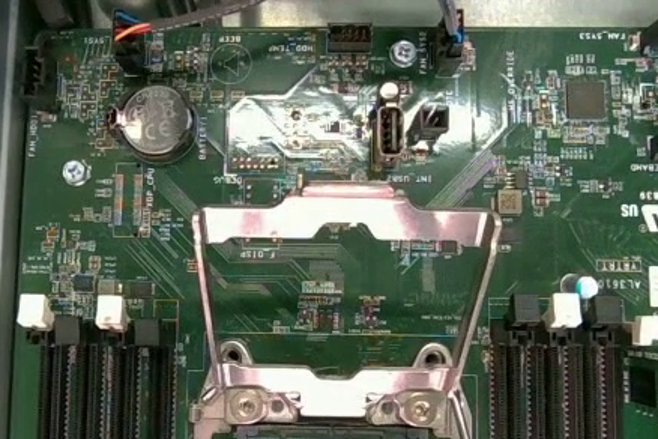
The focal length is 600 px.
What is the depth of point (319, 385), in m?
0.159
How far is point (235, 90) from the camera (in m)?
0.173
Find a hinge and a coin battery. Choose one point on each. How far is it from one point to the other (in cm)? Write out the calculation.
Hinge: pixel (329, 406), depth ≈ 15.8 cm
Coin battery: pixel (156, 119), depth ≈ 16.8 cm
Difference across the image ≈ 9.2 cm
Depth difference = 16.8 - 15.8 = 1.0 cm
Total distance = √(difference across the image² + depth difference²) = √(9.2² + 1.0²) = 9.3 cm
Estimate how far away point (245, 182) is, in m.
0.171
